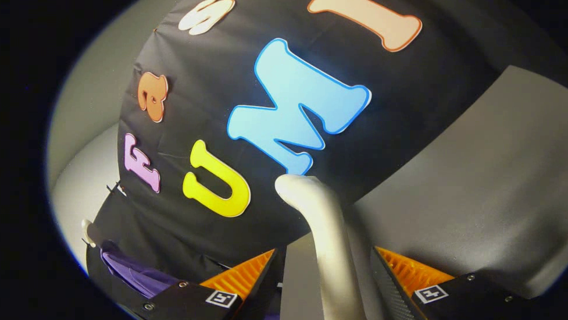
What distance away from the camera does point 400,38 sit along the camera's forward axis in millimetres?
309

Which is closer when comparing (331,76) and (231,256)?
(331,76)

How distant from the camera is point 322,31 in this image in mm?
364

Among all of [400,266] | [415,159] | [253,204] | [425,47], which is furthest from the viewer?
[253,204]

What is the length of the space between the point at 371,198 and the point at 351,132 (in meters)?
0.279

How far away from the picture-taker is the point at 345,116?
0.451m

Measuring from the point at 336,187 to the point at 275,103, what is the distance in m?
0.328

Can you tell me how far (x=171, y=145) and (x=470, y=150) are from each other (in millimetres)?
849

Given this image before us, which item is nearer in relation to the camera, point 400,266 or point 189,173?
point 400,266

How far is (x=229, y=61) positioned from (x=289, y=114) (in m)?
0.263

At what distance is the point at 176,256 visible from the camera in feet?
2.885

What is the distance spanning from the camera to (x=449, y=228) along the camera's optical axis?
10.9cm

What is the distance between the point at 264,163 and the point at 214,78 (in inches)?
13.71

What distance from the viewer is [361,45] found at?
0.353m

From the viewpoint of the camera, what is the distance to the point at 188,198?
2.512ft

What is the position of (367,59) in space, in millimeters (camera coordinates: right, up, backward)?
(183, 285, -368)

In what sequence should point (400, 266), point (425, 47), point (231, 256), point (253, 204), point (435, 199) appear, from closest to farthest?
point (400, 266) → point (435, 199) → point (425, 47) → point (253, 204) → point (231, 256)

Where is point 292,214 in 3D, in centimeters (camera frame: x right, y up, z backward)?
(2.4, -22.2, -65.0)

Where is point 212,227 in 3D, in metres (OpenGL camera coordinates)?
(-0.352, -0.352, -0.806)

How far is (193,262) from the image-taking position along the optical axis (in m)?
0.898

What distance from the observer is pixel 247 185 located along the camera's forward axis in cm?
64.6

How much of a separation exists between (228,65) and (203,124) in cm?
23.3

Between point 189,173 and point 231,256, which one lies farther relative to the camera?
point 231,256
